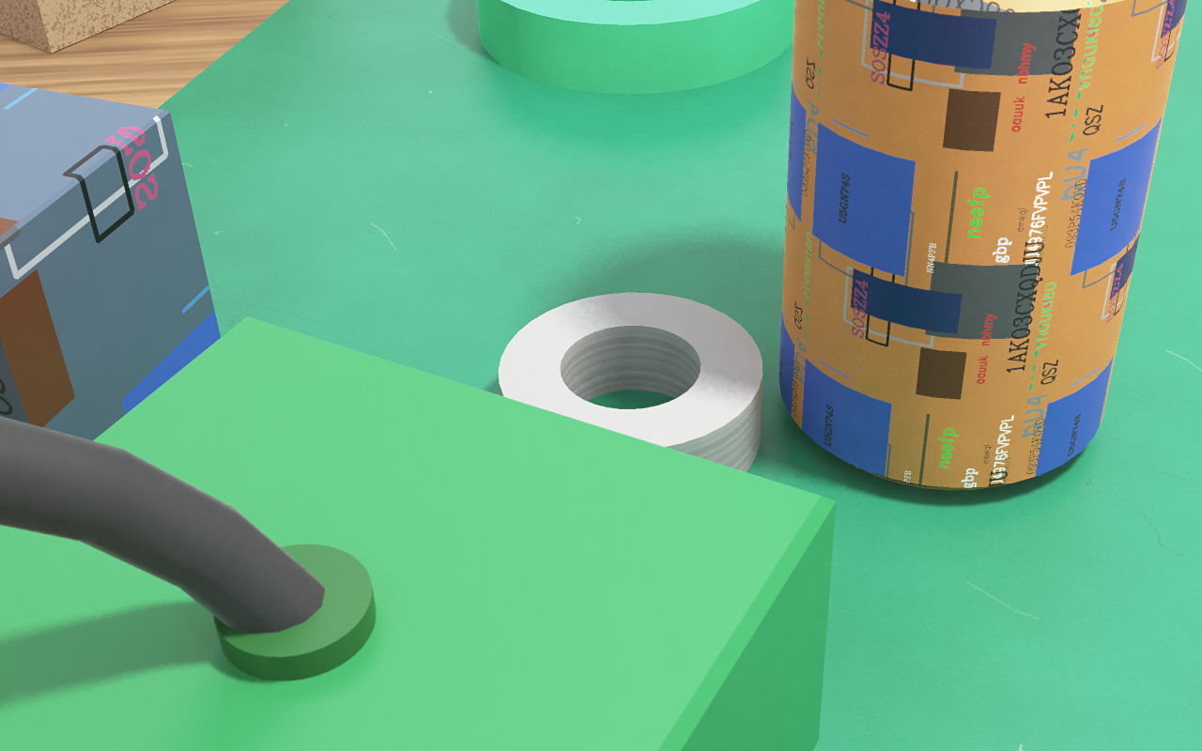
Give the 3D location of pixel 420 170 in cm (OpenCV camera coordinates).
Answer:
(-5.4, -6.2, 46.6)

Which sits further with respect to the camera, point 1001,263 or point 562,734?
point 1001,263

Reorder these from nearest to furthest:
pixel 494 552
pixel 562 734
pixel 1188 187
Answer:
pixel 562 734
pixel 494 552
pixel 1188 187

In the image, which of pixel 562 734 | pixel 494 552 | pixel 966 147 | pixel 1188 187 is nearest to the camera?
pixel 562 734

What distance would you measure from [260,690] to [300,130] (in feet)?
0.987

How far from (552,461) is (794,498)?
0.133ft

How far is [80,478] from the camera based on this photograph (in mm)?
196

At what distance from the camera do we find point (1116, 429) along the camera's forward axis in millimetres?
357

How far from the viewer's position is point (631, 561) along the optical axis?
237 mm

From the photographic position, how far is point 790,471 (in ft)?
1.145

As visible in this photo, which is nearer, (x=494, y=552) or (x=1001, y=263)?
(x=494, y=552)

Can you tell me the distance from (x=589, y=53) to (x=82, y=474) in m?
0.327

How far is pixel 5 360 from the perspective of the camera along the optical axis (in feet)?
1.002

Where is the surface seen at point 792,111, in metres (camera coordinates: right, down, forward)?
(0.040, -0.055, 0.321)

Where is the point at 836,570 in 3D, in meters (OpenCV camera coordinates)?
(0.049, 0.041, 0.323)

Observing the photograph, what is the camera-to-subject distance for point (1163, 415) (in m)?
0.360

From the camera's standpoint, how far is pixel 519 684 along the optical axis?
0.218 meters

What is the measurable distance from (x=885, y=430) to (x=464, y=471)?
112 mm

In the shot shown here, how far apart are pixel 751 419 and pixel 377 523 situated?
0.119 metres

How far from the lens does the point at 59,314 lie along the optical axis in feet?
1.039

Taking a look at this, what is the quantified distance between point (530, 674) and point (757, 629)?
3.5cm

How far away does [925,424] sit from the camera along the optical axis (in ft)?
1.066
